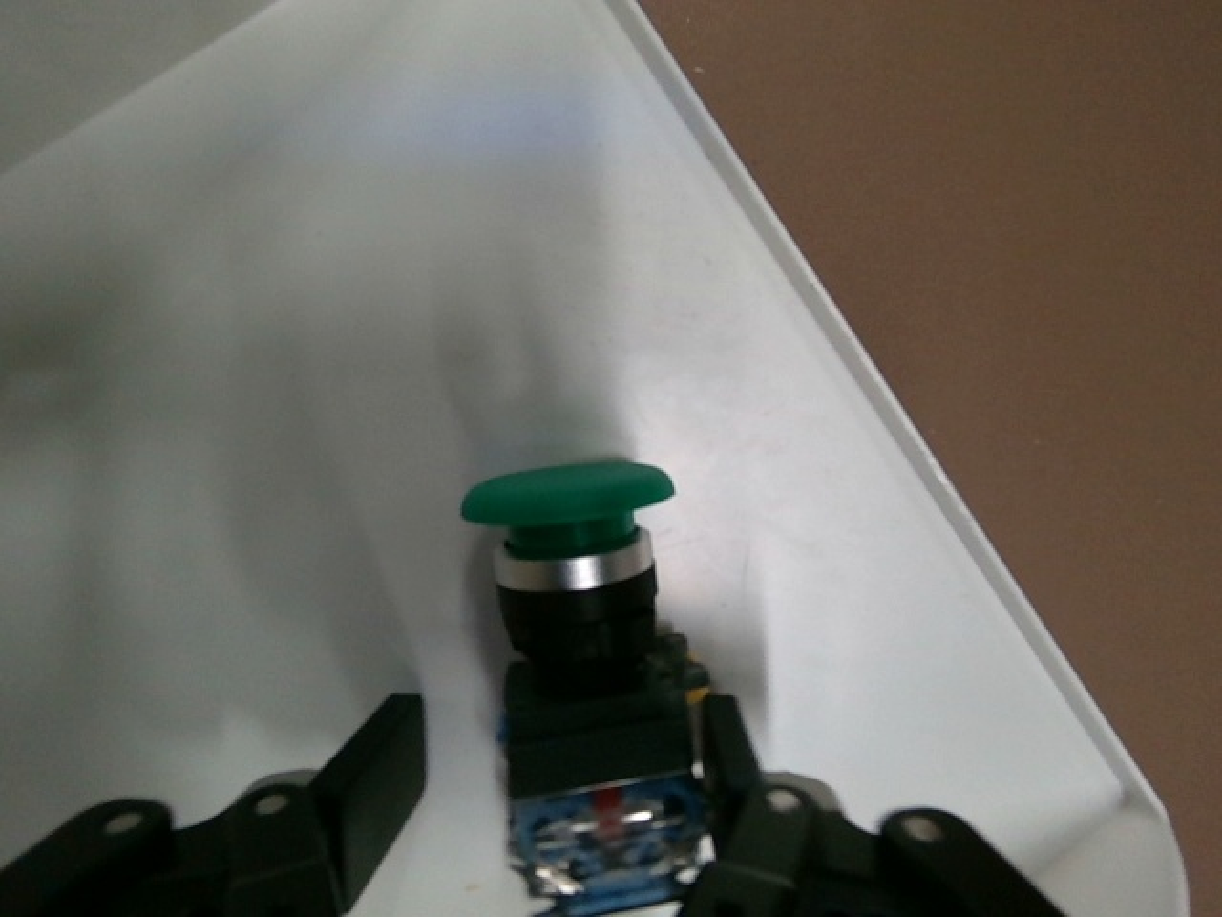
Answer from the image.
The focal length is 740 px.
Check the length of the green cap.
3.4 cm
